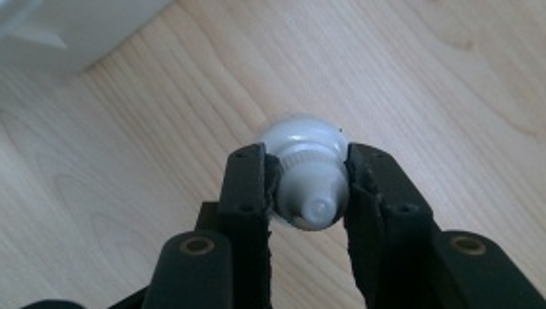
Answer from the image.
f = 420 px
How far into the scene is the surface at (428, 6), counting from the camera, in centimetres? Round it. 23 cm or so.
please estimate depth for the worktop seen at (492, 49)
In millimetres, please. Estimated at 235 mm.
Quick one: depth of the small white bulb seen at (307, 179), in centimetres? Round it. About 10 cm from the camera.
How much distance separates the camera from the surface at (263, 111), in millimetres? It's about 232 mm away.
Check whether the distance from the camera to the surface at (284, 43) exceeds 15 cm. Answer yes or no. Yes.
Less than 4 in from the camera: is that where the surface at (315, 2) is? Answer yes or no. No.
